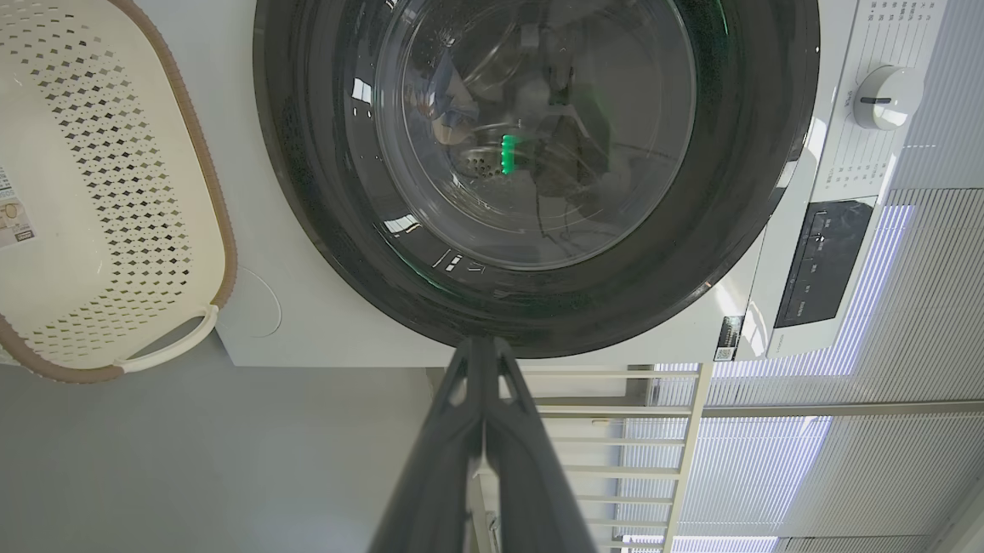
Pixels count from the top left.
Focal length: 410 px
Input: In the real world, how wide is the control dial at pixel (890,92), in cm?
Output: 4.9 centimeters
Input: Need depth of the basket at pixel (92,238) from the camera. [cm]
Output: 39.1 centimeters
